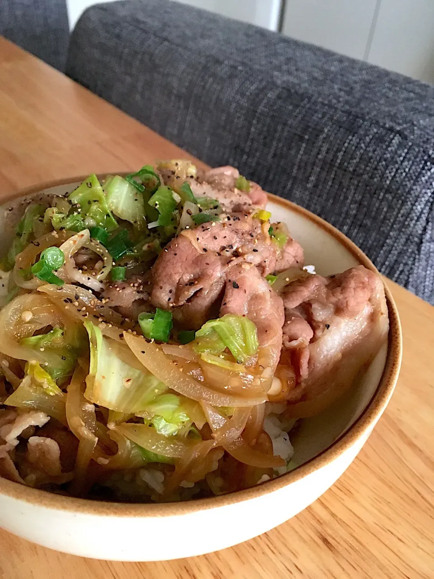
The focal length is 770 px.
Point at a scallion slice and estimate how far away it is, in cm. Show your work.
Location: (49, 265)
Edge pixels: (44, 281), (55, 246)
Size in the image = sqrt((55 - 44)^2 + (281 - 246)^2) = 37 px
Actual size: about 1.2 cm
Distance from the camera = focal length * actual size / size in the image = 770 * 1.2 / 37 = 25.0 cm
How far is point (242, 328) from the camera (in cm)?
26.4
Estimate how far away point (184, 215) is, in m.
0.288
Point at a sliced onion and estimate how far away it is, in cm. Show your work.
Location: (179, 377)
Edge pixels: (124, 336), (259, 403)
Size in the image = sqrt((259 - 124)^2 + (403 - 336)^2) = 151 px
Actual size: about 5.0 cm
Distance from the camera = focal length * actual size / size in the image = 770 * 5.0 / 151 = 25.5 cm
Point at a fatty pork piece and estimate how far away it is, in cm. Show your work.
Location: (212, 265)
Edge pixels: (150, 297), (290, 239)
Size in the image = sqrt((290 - 150)^2 + (297 - 239)^2) = 152 px
Actual size: about 5.4 cm
Distance from the camera = focal length * actual size / size in the image = 770 * 5.4 / 152 = 27.4 cm
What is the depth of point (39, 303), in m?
0.266
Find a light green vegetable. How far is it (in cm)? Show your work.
Location: (117, 378)
Edge pixels: (84, 322), (144, 409)
Size in the image = sqrt((144 - 84)^2 + (409 - 322)^2) = 106 px
Actual size: about 3.5 cm
Distance from the camera = focal length * actual size / size in the image = 770 * 3.5 / 106 = 25.4 cm
